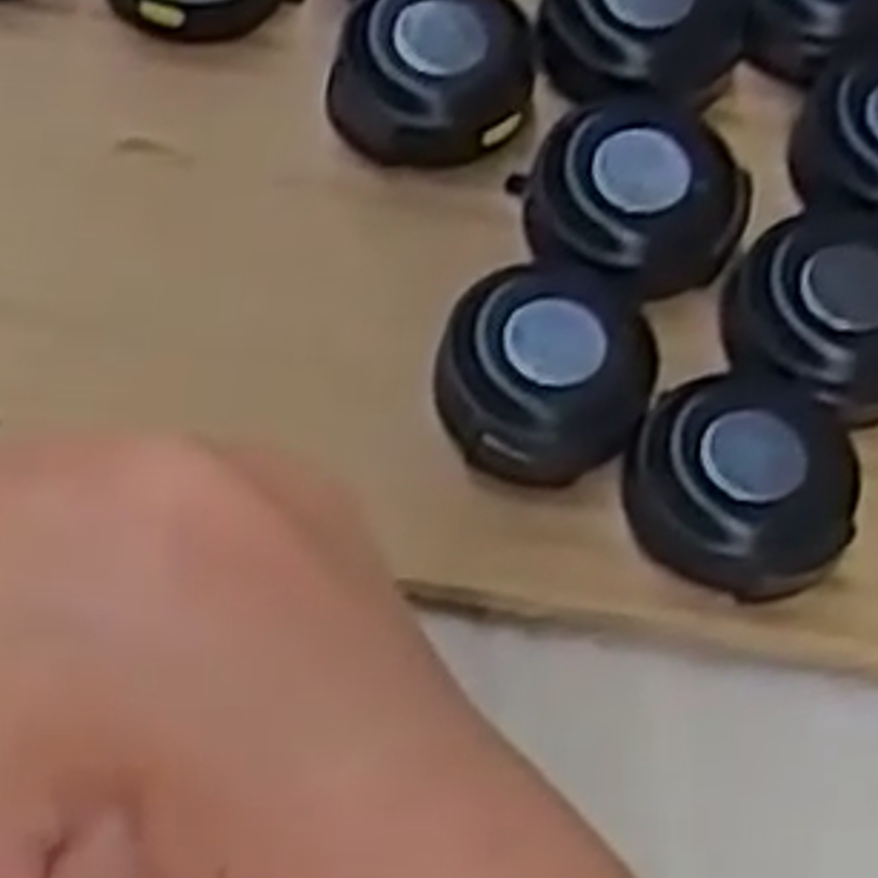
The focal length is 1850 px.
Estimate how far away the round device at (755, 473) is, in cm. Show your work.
Edges: (622, 487), (860, 487)
Physical span ≈ 3.2 cm
Span in pixels = 860 − 622 = 238 px
Depth = focal length × physical span ÷ span in pixels = 1850 × 3.2 ÷ 238 = 24.9 cm
